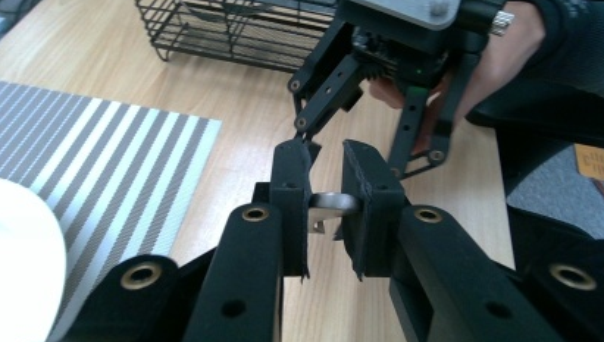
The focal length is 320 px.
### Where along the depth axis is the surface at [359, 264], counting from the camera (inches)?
From the viewpoint of this photo, the surface at [359, 264] is 3.6 inches away.

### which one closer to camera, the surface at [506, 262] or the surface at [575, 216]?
The surface at [506, 262] and the surface at [575, 216] differ in depth, and the closer of them is the surface at [506, 262].

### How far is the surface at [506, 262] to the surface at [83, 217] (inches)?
The distance from the surface at [506, 262] to the surface at [83, 217] is 14.7 inches.

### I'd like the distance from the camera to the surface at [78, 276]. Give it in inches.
Judging by eye, the surface at [78, 276] is 10.1 inches from the camera.

